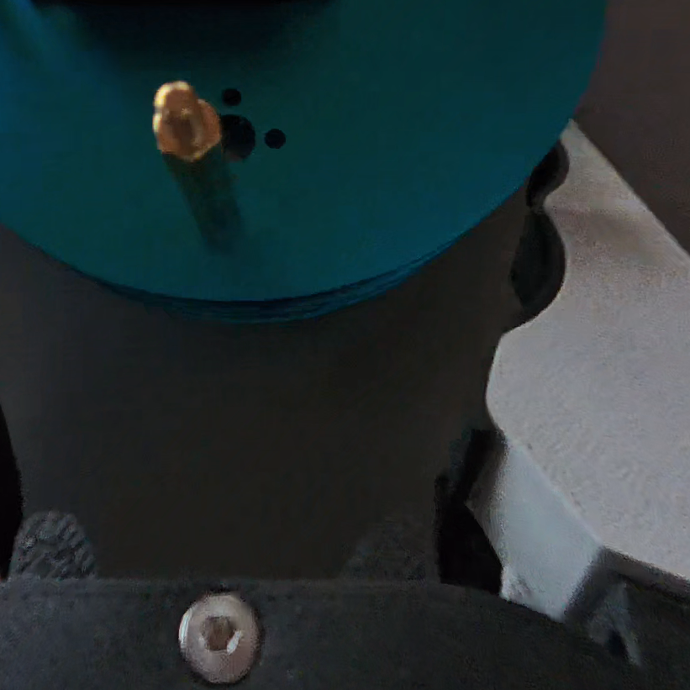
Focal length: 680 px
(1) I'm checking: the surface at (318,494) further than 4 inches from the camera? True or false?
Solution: true
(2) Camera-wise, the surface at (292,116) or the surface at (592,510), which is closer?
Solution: the surface at (592,510)
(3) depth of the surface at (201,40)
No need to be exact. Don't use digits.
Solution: four inches
